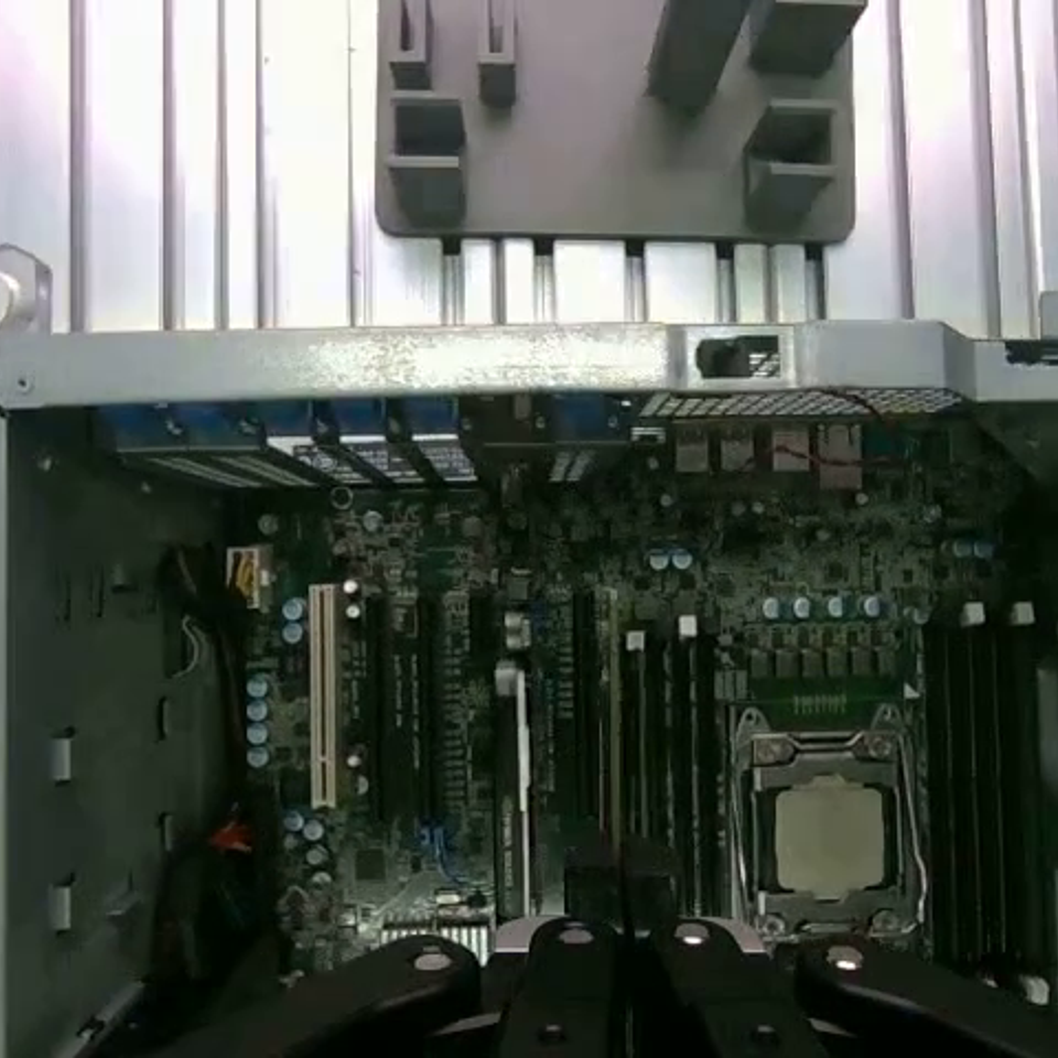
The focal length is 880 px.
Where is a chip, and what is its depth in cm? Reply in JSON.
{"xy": [829, 838], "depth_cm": 34.5}
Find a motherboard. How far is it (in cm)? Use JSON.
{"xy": [413, 730], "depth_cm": 34.8}
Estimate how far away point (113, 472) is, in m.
0.256
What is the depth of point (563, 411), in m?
0.240
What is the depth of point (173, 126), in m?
0.375
